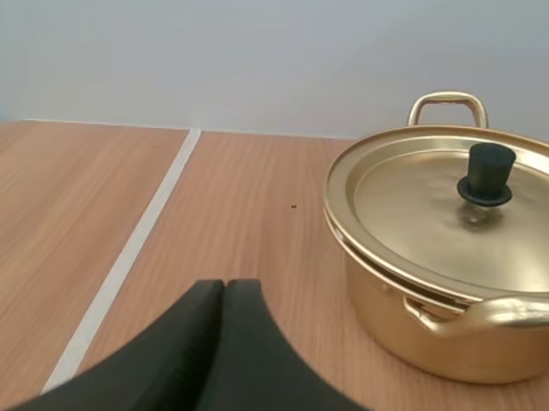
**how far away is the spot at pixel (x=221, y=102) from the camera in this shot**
Around 50.1 cm

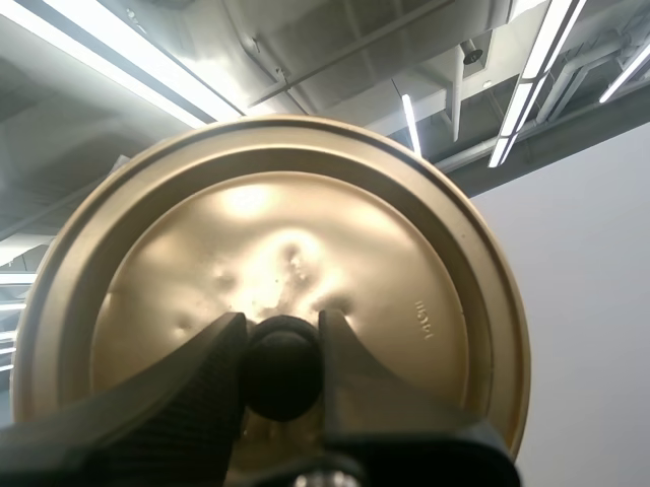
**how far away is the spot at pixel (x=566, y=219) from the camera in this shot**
Around 40.4 cm

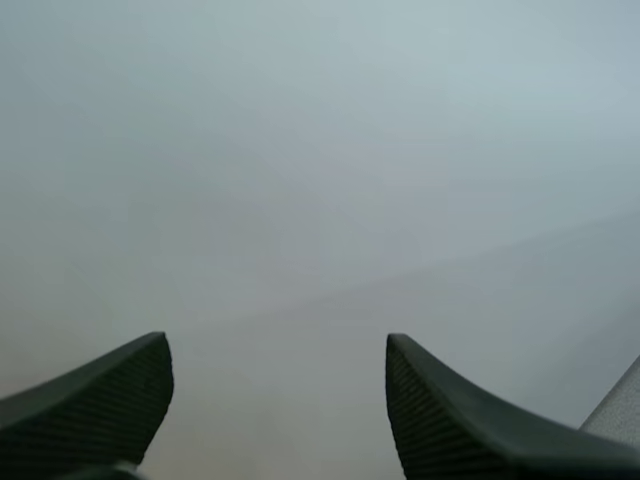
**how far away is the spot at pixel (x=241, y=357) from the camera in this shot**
Around 44.6 cm

